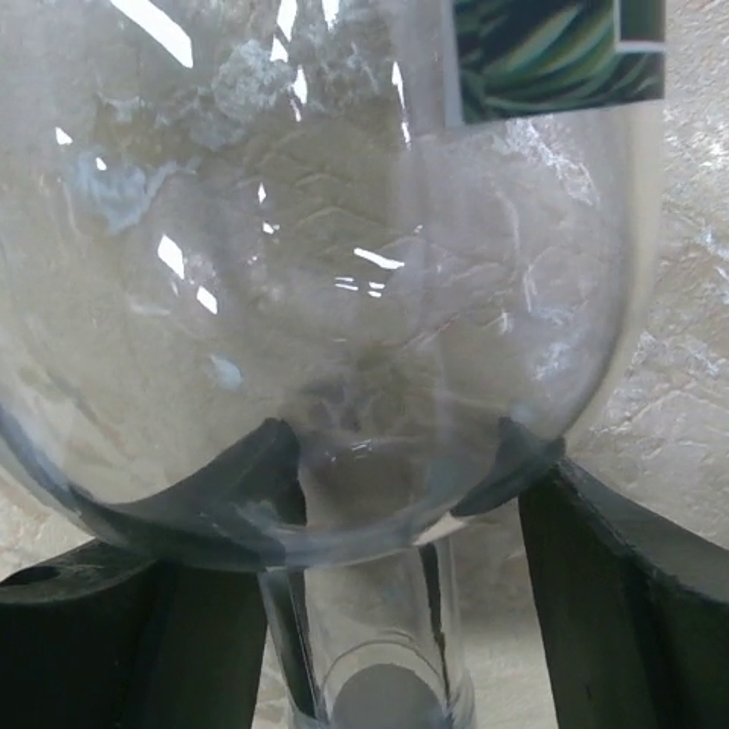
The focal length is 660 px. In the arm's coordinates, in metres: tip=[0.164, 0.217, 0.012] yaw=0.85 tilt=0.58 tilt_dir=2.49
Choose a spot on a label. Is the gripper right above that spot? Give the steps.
Label: at (553, 53)
Where the gripper would land: (399, 485)
Error right in the picture ≈ 0.028 m
Error up in the picture ≈ 0.089 m
Picture right, in the arm's axes = (cos(yaw), sin(yaw)) = (cos(0.85), sin(0.85)) = (0.660, 0.751)
Picture up, in the arm's axes = (-sin(yaw), cos(yaw)) = (-0.751, 0.660)
Move = error right × picture right + error up × picture up = 0.028 × (0.660, 0.751) + 0.089 × (-0.751, 0.660) = (-0.048, 0.080) m
Target = tip + move = (0.164, 0.217) + (-0.048, 0.080) = (0.116, 0.297) m
Length of the move = √((-0.048)² + 0.080²) = 0.093 m
Lined up (within 0.02 m)? 0.093 ≥ 0.02, so no
